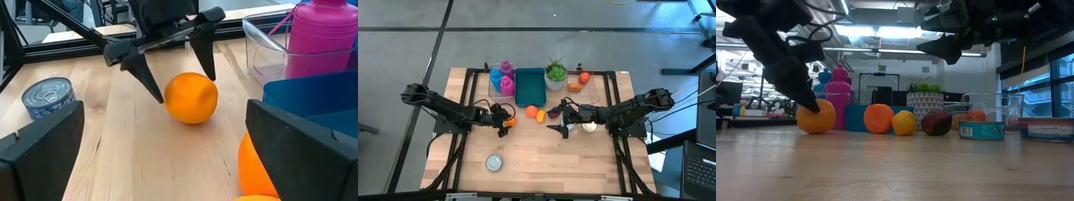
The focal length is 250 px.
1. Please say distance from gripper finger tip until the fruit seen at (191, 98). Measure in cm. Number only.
23.3
